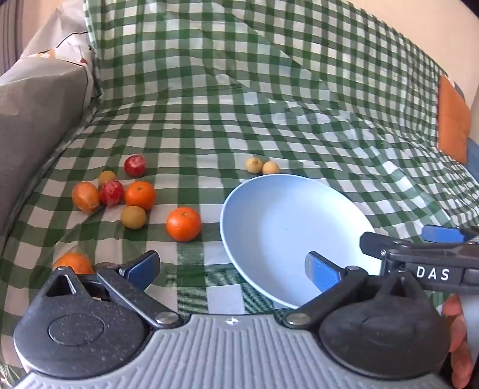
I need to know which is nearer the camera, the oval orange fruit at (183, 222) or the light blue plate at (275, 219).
the oval orange fruit
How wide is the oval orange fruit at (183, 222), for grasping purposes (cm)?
3.7 centimetres
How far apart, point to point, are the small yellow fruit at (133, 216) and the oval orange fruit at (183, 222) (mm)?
58 millimetres
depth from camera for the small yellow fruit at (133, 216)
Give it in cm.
22.7 centimetres
